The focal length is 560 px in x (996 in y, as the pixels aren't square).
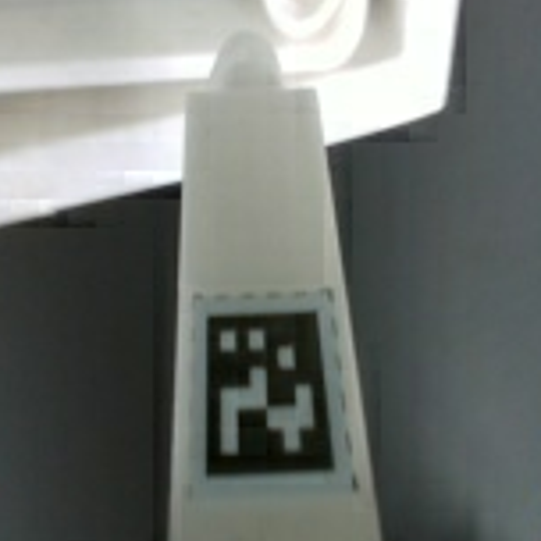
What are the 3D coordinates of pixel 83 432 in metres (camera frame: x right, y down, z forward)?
(-0.119, 0.058, 0.352)

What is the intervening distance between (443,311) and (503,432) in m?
0.102

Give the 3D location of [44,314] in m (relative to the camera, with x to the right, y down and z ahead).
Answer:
(-0.125, 0.014, 0.307)

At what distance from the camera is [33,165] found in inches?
9.09

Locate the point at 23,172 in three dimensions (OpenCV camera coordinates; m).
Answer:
(-0.103, -0.023, 0.232)

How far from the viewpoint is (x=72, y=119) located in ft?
0.761

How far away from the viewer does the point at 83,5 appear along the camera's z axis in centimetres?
23.3

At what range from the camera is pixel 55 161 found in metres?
0.232

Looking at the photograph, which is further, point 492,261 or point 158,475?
point 158,475

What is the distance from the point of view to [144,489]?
384 millimetres

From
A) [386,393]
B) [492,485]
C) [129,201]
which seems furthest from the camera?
[492,485]

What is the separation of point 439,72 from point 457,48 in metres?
0.038

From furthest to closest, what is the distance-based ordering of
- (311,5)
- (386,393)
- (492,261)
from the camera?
(386,393) > (492,261) > (311,5)

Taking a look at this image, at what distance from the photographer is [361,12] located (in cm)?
22.0

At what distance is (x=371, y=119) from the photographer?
24.6 cm

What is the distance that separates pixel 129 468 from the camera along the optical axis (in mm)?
372

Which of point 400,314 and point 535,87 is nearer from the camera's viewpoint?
point 535,87

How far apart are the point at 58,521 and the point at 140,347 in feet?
0.394

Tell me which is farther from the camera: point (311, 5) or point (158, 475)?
point (158, 475)

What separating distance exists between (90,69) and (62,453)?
190 millimetres

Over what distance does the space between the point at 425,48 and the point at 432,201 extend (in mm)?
84

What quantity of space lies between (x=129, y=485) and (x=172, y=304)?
10.6cm

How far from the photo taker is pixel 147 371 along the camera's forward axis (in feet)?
1.102
